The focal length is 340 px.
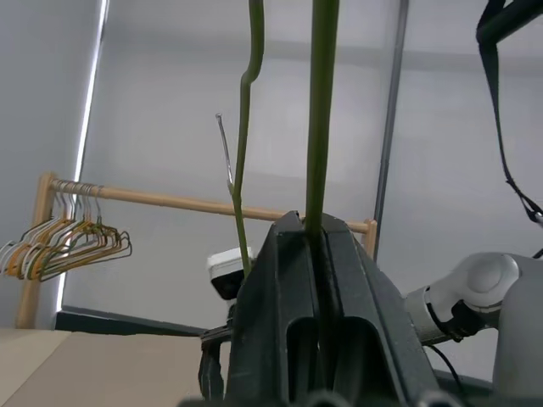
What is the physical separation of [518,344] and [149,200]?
71.9 centimetres

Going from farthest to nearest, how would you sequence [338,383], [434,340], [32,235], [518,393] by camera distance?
[32,235] > [434,340] > [518,393] > [338,383]

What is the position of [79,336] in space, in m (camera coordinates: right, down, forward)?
(-0.397, 0.275, 0.687)

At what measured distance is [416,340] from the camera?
61mm

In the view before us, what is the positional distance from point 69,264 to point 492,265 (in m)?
0.742

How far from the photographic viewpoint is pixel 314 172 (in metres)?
0.076

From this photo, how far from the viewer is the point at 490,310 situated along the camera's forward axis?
1.094ft

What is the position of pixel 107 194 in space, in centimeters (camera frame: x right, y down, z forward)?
(-37.7, -2.2, 76.8)

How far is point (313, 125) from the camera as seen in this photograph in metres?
0.068

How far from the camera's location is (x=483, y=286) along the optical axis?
340 millimetres

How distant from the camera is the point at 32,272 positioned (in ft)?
2.004

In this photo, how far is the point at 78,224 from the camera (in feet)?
2.432

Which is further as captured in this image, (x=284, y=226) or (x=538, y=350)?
(x=538, y=350)

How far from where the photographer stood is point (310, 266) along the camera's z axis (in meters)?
0.069

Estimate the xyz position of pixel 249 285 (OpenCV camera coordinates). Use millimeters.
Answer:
(-4, 17, 69)

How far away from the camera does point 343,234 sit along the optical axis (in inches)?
2.99

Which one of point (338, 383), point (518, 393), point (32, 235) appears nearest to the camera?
point (338, 383)

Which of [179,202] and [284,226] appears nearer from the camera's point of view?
[284,226]

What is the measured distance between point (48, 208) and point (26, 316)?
23.8 centimetres

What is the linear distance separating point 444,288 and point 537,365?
115mm

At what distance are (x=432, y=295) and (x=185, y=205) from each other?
576 millimetres

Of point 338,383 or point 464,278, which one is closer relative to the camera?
point 338,383
